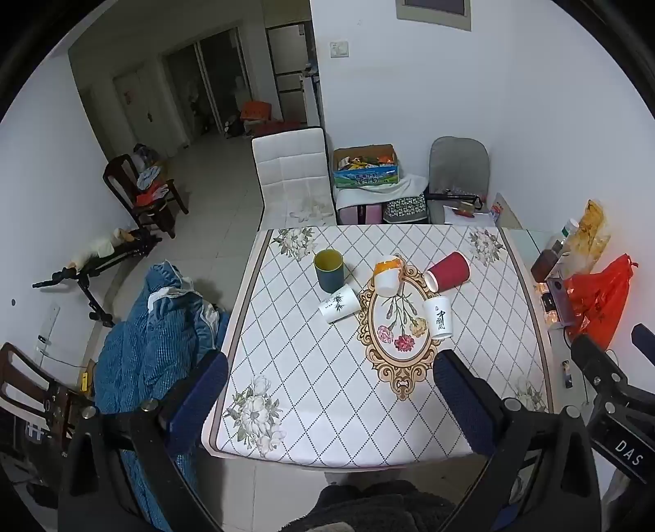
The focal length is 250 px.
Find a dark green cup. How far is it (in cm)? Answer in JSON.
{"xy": [328, 271], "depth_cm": 56.7}
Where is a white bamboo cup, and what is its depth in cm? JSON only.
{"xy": [340, 304], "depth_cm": 56.0}
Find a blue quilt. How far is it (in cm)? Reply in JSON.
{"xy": [152, 340], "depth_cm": 81.6}
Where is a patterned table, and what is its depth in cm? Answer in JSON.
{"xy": [311, 401], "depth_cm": 48.4}
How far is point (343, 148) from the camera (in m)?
1.283
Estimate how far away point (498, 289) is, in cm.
59.3
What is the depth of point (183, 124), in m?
3.292
